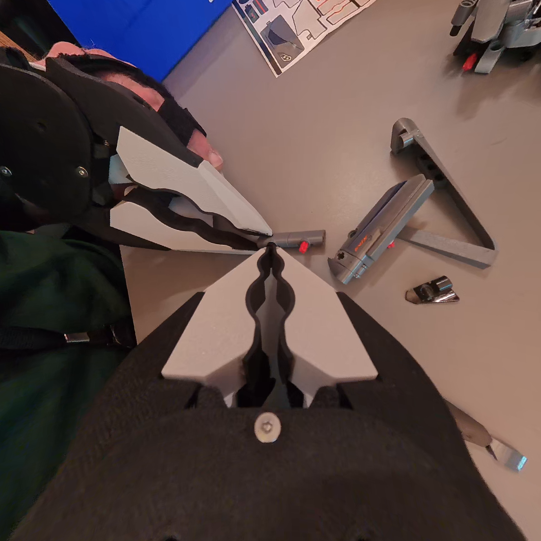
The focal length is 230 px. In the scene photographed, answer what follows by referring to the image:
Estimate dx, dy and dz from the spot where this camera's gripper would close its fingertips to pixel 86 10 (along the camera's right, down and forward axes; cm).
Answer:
(-16.8, -22.1, 5.4)

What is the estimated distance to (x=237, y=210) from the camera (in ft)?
0.480

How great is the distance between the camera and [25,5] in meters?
0.530

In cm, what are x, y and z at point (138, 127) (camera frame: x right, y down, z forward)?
(-6.7, -7.3, 11.6)

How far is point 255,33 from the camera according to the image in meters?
0.227

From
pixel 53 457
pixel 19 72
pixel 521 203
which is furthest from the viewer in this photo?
pixel 53 457

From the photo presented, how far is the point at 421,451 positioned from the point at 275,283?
126 millimetres

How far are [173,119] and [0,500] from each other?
0.249 m

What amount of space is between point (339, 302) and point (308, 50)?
23.0 centimetres

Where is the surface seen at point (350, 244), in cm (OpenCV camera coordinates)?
(4.7, -1.5, 13.3)

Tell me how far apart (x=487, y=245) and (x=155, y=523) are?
16.6 cm

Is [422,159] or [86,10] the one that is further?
[86,10]

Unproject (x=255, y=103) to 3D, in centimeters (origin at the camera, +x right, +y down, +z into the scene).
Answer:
(-1.4, -15.5, 21.0)

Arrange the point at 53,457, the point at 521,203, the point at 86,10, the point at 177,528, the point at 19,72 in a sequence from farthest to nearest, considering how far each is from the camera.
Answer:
1. the point at 86,10
2. the point at 53,457
3. the point at 521,203
4. the point at 19,72
5. the point at 177,528

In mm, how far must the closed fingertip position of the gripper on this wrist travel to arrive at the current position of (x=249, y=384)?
95

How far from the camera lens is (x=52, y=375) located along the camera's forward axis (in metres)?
0.172

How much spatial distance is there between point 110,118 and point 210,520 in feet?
0.513

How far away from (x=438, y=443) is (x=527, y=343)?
0.103 meters

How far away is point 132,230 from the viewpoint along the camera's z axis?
15.3 centimetres

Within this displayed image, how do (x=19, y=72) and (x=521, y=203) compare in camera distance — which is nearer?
(x=19, y=72)

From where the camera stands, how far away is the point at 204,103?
23.8cm

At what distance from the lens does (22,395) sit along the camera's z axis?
0.158 meters

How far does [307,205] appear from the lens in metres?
0.169

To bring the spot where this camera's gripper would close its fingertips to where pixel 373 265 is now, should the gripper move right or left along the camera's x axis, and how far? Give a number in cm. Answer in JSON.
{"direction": "right", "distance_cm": 6.4}

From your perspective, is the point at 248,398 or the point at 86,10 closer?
the point at 248,398

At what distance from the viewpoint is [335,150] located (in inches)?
6.65

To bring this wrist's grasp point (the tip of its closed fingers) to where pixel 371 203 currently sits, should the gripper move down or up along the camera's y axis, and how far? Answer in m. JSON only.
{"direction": "up", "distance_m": 0.030}
